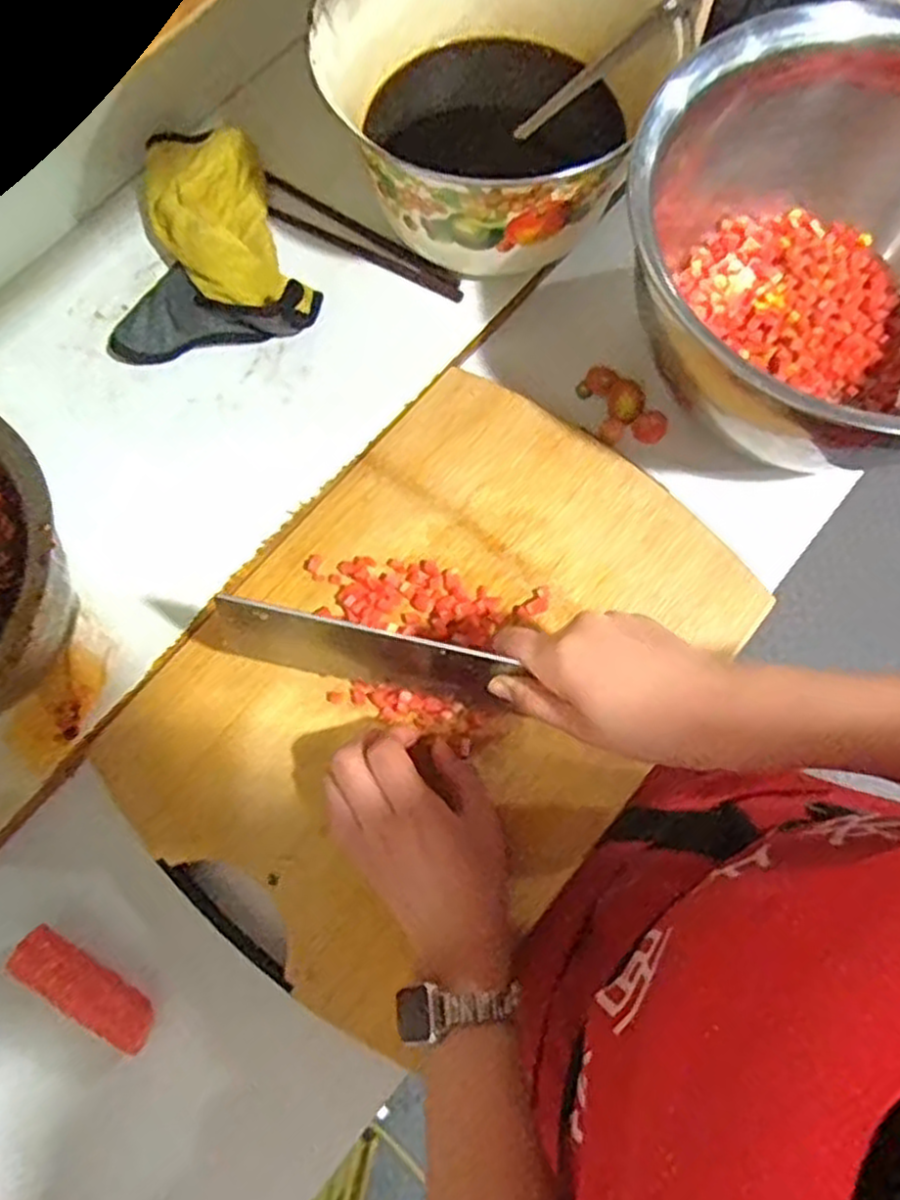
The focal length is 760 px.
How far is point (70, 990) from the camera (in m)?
0.427
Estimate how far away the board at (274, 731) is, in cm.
48.4
